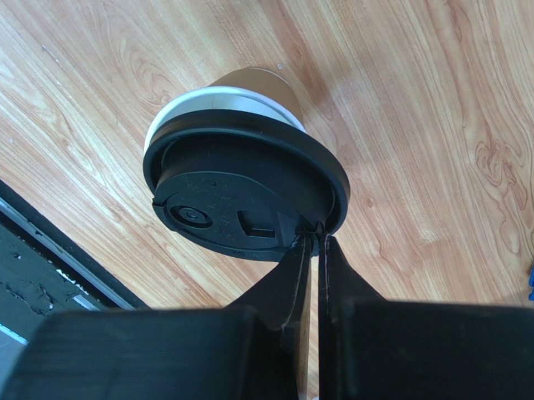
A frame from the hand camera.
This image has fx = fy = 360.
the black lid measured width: 85 millimeters
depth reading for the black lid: 129 millimeters
